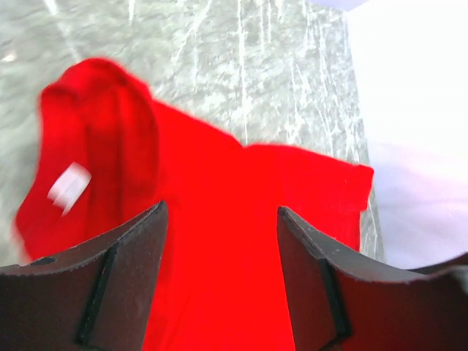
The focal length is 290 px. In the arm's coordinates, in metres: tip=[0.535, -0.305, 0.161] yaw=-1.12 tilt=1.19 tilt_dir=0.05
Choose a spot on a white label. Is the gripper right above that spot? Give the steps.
White label: at (66, 191)
Going straight down, the gripper lands at: (122, 213)
Gap right in the picture ≈ -0.044 m
Gap up in the picture ≈ 0.015 m
Picture right, in the arm's axes = (cos(yaw), sin(yaw)) = (cos(-1.12), sin(-1.12)) = (0.436, -0.900)
Picture up, in the arm's axes = (-sin(yaw), cos(yaw)) = (0.900, 0.436)
Move = gap right * picture right + gap up * picture up = -0.044 * (0.436, -0.900) + 0.015 * (0.900, 0.436) = (-0.006, 0.046) m
New position = tip + move = (0.535, -0.305) + (-0.006, 0.046) = (0.529, -0.259) m
Distance to move = sqrt((-0.006)^2 + 0.046^2) = 0.046 m
Lined up (within 0.02 m)? 0.046 >= 0.02, so no
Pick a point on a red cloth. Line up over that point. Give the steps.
Red cloth: at (147, 153)
Going straight down, the gripper lands at: (122, 213)
Gap right in the picture ≈ 0.017 m
Gap up in the picture ≈ 0.053 m
Picture right, in the arm's axes = (cos(yaw), sin(yaw)) = (cos(-1.12), sin(-1.12)) = (0.436, -0.900)
Picture up, in the arm's axes = (-sin(yaw), cos(yaw)) = (0.900, 0.436)
Move = gap right * picture right + gap up * picture up = 0.017 * (0.436, -0.900) + 0.053 * (0.900, 0.436) = (0.055, 0.008) m
New position = tip + move = (0.535, -0.305) + (0.055, 0.008) = (0.590, -0.297) m
Distance to move = sqrt(0.055^2 + 0.008^2) = 0.056 m
Lined up before the move (within 0.02 m)? 0.056 >= 0.02, so no
